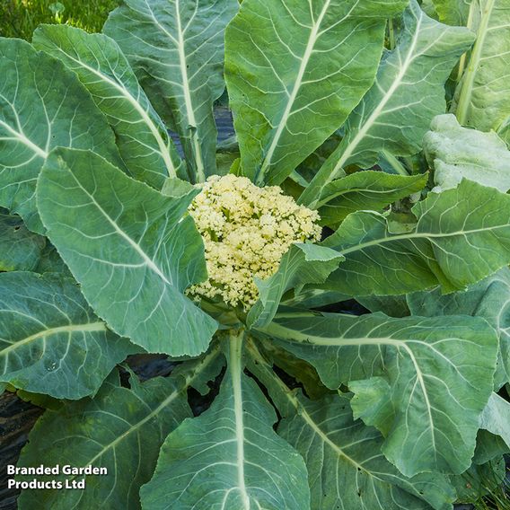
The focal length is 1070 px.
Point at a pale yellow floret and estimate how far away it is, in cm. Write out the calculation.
Position in the image: (245, 235)
Edge pixels: (211, 298), (272, 187)
Apparent size = √((272 − 211)² + (298 − 187)²) = 127 px
True size ≈ 15.0 cm
Depth = focal length × true size / apparent size = 1070 × 15.0 / 127 = 126.4 cm
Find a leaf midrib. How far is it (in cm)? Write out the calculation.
Position in the image: (154, 410)
Edge pixels: (70, 479), (217, 353)
Apparent size = √((217 − 70)² + (479 − 353)²) = 194 px
True size ≈ 23.1 cm
Depth = focal length × true size / apparent size = 1070 × 23.1 / 194 = 127.4 cm
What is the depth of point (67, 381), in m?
1.149
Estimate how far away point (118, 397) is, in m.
1.196
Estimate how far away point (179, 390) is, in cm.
125.5
